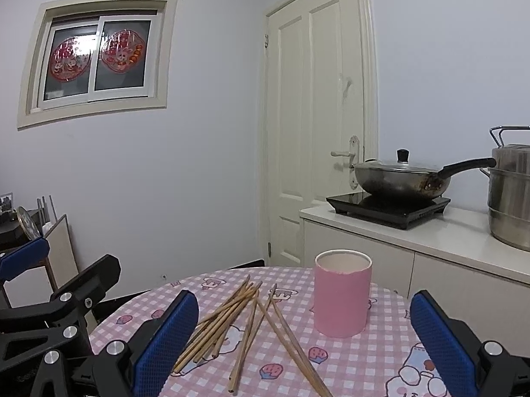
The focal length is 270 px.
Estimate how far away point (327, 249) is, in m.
0.77
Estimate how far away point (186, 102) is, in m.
1.46
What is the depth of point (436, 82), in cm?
84.9
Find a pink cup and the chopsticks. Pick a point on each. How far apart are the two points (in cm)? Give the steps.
Pink cup: pixel (342, 297), depth ≈ 33.6 cm
Chopsticks: pixel (253, 334), depth ≈ 35.8 cm
Difference in the image plane ≈ 14.0 cm
Depth difference = 35.8 - 33.6 = 2.2 cm
Straight-line distance = √(difference in the image plane² + depth difference²) = √(14.0² + 2.2²) = 14.2 cm
